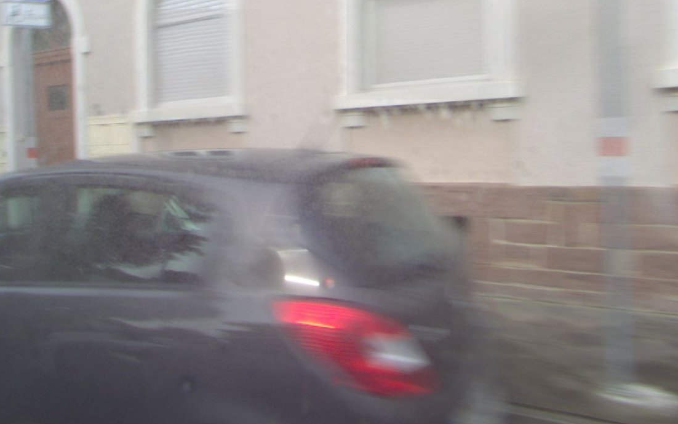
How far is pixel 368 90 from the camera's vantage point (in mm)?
5967

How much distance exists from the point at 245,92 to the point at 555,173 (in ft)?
10.6

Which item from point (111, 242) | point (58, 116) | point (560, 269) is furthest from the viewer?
point (58, 116)

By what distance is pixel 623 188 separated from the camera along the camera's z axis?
3336mm

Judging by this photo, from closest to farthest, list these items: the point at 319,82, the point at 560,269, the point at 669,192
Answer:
the point at 669,192 < the point at 560,269 < the point at 319,82

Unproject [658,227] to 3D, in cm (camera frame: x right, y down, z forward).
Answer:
(240, 10, 488)

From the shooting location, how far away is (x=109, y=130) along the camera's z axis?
744 cm

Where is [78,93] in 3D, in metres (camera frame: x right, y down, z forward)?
(-3.43, -1.49, 7.57)

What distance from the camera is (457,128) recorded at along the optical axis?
217 inches

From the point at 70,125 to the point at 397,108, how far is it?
16.1ft

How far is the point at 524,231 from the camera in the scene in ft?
17.3

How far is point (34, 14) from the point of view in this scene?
5323mm

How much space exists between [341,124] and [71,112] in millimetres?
4284

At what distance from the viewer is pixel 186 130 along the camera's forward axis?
6923 mm

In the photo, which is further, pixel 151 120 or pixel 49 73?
pixel 49 73

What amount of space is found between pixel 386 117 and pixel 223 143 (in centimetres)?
196

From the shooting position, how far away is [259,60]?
6.32 meters

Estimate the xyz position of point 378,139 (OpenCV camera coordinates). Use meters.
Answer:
(0.37, -0.68, 5.85)

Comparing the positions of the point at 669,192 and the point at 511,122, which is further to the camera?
the point at 511,122

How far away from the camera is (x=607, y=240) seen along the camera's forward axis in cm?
503

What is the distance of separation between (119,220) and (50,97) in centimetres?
722

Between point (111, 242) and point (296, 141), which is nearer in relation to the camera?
point (111, 242)

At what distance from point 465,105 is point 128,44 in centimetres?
422
